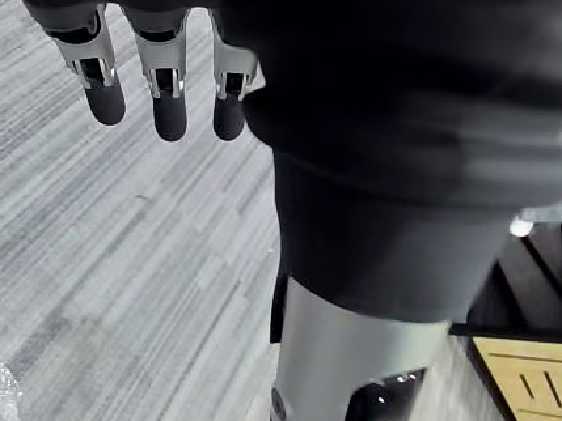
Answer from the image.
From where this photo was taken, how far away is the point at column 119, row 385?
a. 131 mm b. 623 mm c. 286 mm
b
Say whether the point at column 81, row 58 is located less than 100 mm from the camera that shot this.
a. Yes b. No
b
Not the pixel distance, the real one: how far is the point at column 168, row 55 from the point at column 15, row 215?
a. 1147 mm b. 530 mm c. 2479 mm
b
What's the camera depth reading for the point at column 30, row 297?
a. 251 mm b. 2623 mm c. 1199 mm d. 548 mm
d
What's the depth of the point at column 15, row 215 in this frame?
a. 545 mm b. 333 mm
a
